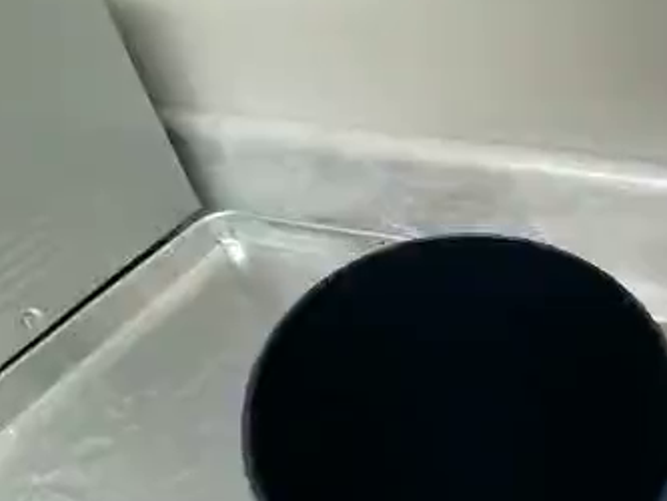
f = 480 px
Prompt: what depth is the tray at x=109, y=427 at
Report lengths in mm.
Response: 358

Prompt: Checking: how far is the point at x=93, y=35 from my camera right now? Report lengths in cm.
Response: 42.7

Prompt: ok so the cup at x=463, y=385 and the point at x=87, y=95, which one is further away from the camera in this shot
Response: point at x=87, y=95

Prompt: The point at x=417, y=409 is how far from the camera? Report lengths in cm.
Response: 14.5

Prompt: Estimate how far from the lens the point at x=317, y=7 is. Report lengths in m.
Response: 0.417

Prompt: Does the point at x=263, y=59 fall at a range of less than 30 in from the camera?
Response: Yes

